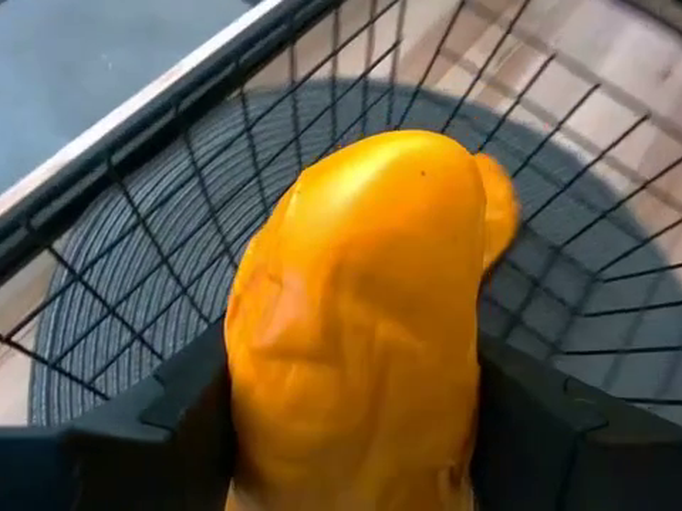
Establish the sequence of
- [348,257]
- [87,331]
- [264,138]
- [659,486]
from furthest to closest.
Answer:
[264,138], [87,331], [348,257], [659,486]

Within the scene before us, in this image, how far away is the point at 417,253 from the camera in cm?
7.4

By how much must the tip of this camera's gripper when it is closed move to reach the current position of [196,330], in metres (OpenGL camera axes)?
(-0.078, -0.019, -0.124)

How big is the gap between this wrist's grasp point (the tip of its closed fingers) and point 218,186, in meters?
0.186

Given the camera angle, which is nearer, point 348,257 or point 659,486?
point 659,486

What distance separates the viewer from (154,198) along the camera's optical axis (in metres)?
0.258

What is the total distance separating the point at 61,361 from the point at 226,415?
0.180m

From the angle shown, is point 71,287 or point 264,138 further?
point 264,138

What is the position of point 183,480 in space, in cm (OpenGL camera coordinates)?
(-2.2, -3.2, -6.3)

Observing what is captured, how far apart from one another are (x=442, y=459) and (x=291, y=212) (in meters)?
0.051

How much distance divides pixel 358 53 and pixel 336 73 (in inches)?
1.26

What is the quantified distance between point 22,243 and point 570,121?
362 mm

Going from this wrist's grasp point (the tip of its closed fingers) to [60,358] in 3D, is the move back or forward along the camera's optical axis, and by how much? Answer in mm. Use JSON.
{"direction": "forward", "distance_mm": 106}

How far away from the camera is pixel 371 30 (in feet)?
1.124

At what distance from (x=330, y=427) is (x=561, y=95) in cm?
35.4

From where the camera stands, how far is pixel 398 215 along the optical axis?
0.237ft

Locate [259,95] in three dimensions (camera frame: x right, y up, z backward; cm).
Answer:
(-5.4, 10.6, -30.2)

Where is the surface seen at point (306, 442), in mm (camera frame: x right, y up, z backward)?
(-6, -31, -75)

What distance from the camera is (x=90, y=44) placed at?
1.333 metres

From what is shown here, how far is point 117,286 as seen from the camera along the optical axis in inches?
9.27

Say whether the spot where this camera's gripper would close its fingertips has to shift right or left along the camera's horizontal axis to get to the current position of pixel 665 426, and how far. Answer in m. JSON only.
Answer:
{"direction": "right", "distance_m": 0.040}

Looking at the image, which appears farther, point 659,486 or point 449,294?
point 449,294

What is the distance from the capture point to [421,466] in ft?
0.265

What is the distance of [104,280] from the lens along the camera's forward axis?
236 mm

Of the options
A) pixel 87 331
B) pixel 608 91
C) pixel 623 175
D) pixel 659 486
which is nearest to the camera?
pixel 659 486

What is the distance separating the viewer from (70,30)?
1348 mm

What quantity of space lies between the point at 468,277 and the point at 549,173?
0.269 meters
